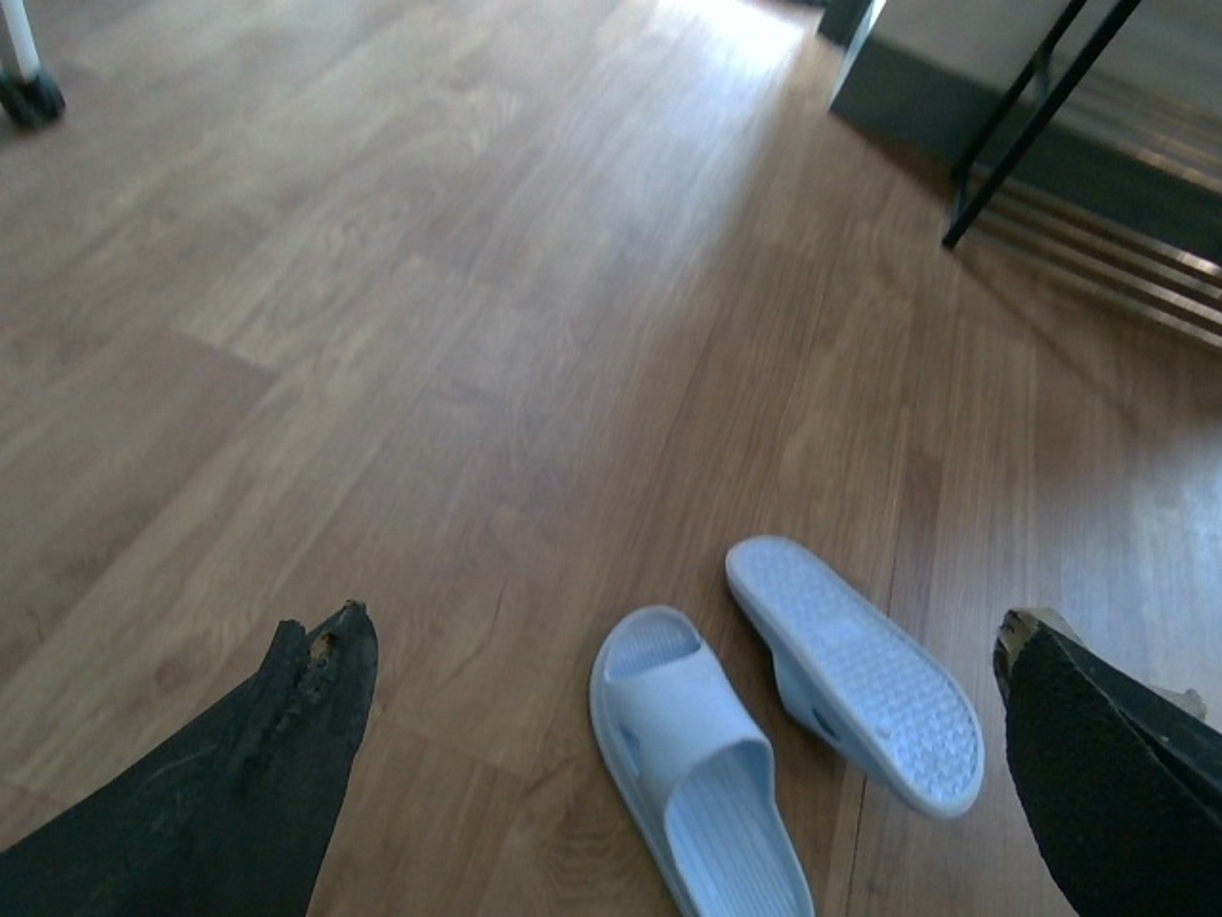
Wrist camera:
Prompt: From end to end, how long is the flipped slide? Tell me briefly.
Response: 21.9 centimeters end to end.

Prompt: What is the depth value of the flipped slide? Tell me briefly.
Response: Close to 50.2 centimeters.

